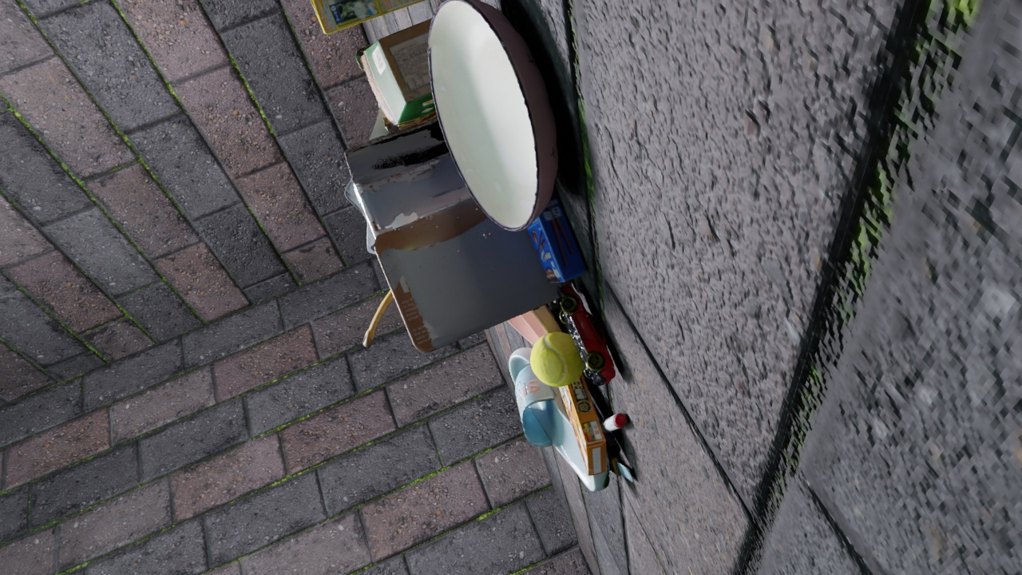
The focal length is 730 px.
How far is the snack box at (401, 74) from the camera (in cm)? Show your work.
Opposite edges: (400, 30), (400, 129)
Real span ≈ 12.1 cm
Span in pixels = 129 − 30 = 99 px
Depth = focal length × real span / span in pixels = 730 × 12.1 / 99 = 89.2 cm
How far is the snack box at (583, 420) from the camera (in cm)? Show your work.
Opposite edges: (572, 383), (604, 472)
Real span ≈ 11.8 cm
Span in pixels = √((604 − 572)² + (472 − 383)²) = 95 px
Depth = focal length × real span / span in pixels = 730 × 11.8 / 95 = 90.7 cm
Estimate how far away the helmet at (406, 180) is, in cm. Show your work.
Opposite edges: (367, 250), (477, 206)
Real span ≈ 17.0 cm
Span in pixels = √((477 − 367)² + (250 − 206)²) = 118 px
Depth = focal length × real span / span in pixels = 730 × 17.0 / 118 = 105.2 cm
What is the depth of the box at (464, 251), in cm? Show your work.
Opposite edges: (398, 134), (490, 328)
Real span ≈ 22.9 cm
Span in pixels = √((490 − 398)² + (328 − 134)²) = 215 px
Depth = focal length × real span / span in pixels = 730 × 22.9 / 215 = 77.8 cm
